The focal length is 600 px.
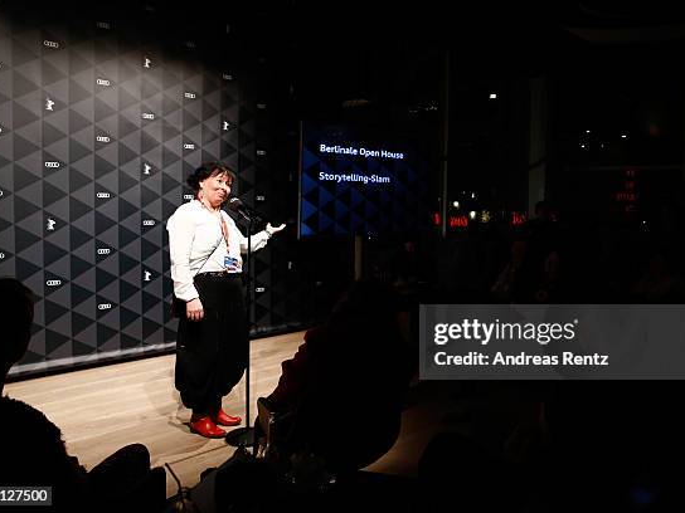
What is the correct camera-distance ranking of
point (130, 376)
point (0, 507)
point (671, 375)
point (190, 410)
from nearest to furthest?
1. point (0, 507)
2. point (671, 375)
3. point (190, 410)
4. point (130, 376)

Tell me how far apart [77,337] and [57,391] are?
25.5 inches

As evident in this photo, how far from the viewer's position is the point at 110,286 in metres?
5.09

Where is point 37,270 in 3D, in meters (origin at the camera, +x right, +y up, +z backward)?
(-2.37, -0.11, -4.66)

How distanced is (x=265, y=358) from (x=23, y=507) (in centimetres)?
431

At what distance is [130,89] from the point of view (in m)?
5.05

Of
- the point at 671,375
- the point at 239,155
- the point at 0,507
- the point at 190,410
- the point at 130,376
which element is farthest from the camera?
the point at 239,155

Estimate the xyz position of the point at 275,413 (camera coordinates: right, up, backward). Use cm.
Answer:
(-26, -61, -233)

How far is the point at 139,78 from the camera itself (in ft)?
16.8

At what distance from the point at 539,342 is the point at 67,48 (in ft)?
14.8

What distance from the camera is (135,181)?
16.9ft

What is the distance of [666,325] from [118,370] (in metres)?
4.16

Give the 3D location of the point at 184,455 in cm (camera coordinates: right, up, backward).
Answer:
(-87, -110, -328)

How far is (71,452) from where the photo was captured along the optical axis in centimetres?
332

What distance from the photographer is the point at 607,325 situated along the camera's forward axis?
14.1 ft

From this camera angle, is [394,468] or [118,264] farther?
[118,264]

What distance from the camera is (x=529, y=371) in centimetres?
508

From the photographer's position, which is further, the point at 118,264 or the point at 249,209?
the point at 118,264

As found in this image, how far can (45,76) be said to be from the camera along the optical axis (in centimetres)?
456

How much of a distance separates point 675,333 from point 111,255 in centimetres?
431

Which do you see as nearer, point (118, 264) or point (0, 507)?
point (0, 507)

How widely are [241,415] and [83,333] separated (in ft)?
5.89

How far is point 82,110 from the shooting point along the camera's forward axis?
188 inches
